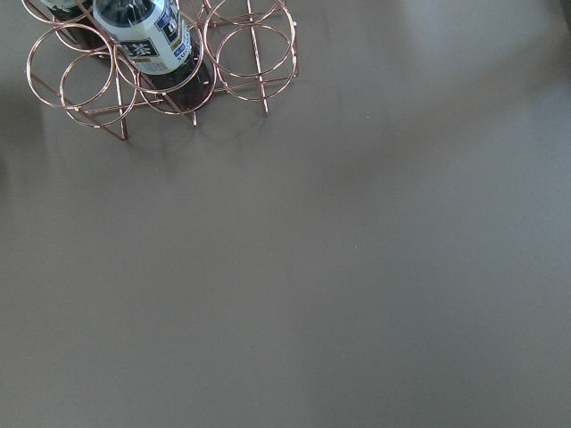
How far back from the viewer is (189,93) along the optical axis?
0.447 metres

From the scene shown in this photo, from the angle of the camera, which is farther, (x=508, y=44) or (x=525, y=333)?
(x=508, y=44)

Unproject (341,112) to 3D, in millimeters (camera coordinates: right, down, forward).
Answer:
(66, -124, 498)

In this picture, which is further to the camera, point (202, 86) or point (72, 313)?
point (72, 313)

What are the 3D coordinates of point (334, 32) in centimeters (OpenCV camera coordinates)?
(5.9, -22.5, 50.7)

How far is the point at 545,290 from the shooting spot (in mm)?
470

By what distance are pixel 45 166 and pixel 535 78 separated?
0.600 meters

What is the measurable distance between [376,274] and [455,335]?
0.363 ft

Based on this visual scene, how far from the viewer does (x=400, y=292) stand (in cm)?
47.5

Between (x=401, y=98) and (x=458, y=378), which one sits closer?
(x=458, y=378)

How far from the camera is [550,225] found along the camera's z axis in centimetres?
47.7

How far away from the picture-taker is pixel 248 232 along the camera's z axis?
0.488 meters

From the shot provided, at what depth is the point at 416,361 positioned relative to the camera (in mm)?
467

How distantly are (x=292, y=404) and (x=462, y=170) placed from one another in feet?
1.091

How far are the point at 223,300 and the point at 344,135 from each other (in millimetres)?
240

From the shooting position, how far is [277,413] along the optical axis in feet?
1.529

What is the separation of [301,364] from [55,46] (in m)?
0.491

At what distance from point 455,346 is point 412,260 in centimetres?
10.6

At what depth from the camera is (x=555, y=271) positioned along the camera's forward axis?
47.1cm

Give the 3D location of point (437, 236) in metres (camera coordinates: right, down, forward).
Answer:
(0.175, 0.023, 0.480)

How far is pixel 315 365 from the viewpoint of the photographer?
0.470 m
